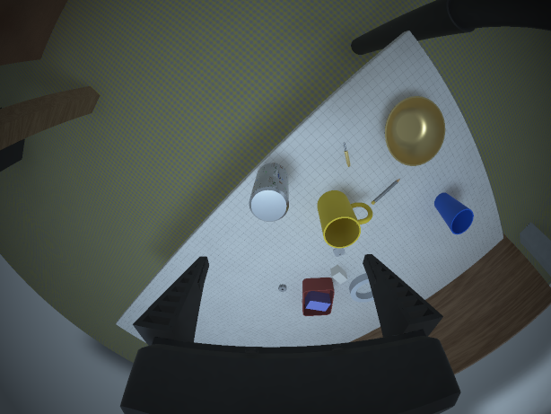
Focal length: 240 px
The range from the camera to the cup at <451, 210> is 433 mm.
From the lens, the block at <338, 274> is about 592 mm away.
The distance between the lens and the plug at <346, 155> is 461 mm.
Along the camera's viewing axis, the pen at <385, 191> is 496 mm out.
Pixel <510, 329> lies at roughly 383 mm from the camera.
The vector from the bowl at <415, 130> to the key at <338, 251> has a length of 341 mm.
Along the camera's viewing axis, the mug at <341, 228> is 497 mm out.
